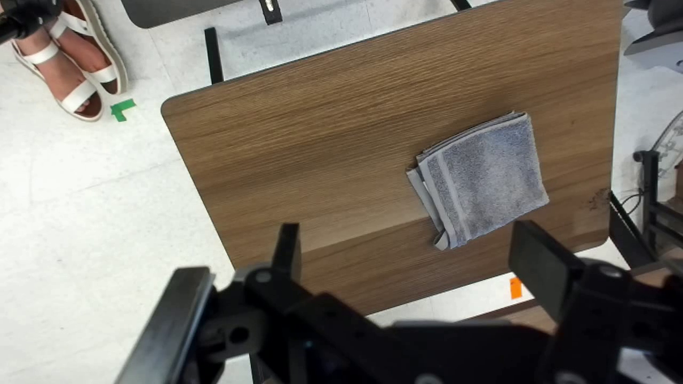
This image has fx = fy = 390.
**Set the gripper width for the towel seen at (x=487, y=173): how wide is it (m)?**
0.19

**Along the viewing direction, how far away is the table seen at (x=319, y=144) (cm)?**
57

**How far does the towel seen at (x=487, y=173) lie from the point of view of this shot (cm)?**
62

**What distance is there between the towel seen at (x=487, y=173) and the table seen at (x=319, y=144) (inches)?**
11

